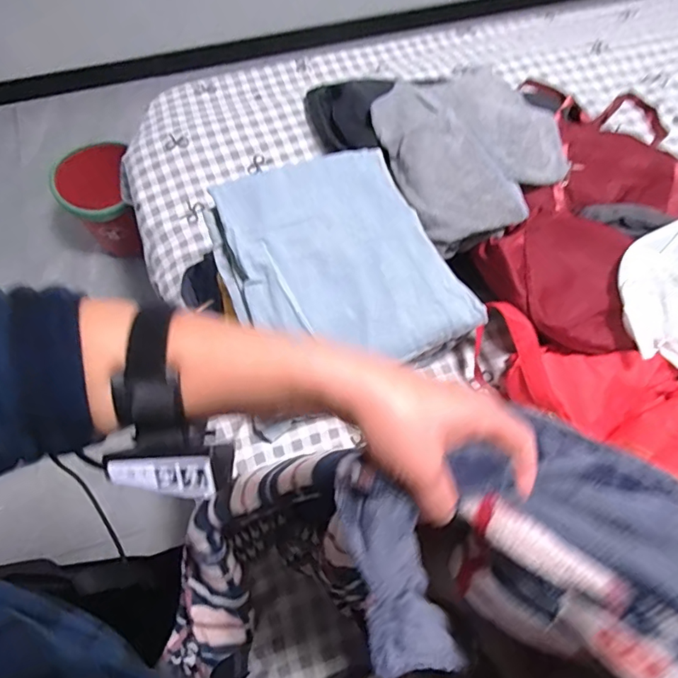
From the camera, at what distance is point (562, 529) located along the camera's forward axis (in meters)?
0.26

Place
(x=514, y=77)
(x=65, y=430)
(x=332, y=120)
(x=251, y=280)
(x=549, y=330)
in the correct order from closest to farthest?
(x=65, y=430) < (x=251, y=280) < (x=549, y=330) < (x=332, y=120) < (x=514, y=77)

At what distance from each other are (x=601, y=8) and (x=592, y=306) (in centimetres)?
76.4

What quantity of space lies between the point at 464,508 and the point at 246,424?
487 millimetres

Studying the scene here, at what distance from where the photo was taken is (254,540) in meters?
0.59

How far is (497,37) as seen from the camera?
1018 mm

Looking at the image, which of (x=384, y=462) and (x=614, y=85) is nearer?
(x=384, y=462)

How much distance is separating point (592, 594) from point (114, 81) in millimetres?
1476

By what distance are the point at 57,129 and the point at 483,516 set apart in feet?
4.53

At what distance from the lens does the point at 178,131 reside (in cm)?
86.9

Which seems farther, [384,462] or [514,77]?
[514,77]

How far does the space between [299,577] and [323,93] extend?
0.76m

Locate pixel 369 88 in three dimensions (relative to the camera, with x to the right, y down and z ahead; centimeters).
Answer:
(5.2, -42.1, 84.8)

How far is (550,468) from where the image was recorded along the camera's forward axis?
29.8 centimetres

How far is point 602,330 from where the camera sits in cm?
72.9

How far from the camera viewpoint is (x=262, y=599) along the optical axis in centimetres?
65.6

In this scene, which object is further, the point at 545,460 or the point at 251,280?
the point at 251,280

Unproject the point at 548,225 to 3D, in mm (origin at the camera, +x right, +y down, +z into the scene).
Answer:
(317, -172, 765)

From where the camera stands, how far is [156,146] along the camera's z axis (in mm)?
860

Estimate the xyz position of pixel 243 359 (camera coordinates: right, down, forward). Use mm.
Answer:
(-50, 11, 263)

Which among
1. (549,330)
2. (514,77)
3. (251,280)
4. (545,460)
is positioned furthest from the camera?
(514,77)

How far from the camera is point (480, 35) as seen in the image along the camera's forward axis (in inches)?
40.52

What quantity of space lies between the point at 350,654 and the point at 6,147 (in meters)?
1.32
